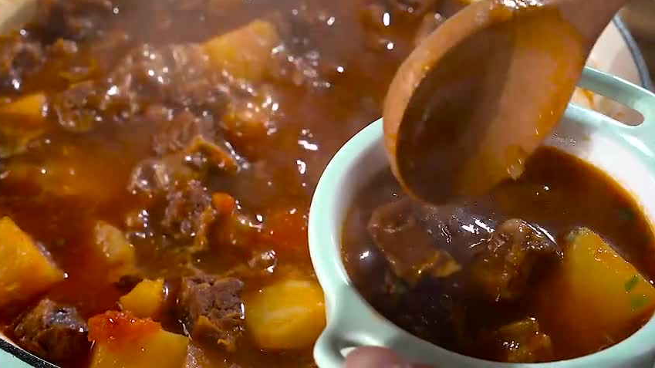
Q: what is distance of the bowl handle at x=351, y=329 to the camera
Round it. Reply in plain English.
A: From the viewpoint of this photo, the bowl handle at x=351, y=329 is 34 centimetres away.
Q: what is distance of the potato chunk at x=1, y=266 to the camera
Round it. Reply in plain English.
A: From the viewpoint of this photo, the potato chunk at x=1, y=266 is 42 centimetres away.
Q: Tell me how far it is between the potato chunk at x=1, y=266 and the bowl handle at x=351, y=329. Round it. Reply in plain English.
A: The estimated distance from the bowl handle at x=351, y=329 to the potato chunk at x=1, y=266 is 15 centimetres.
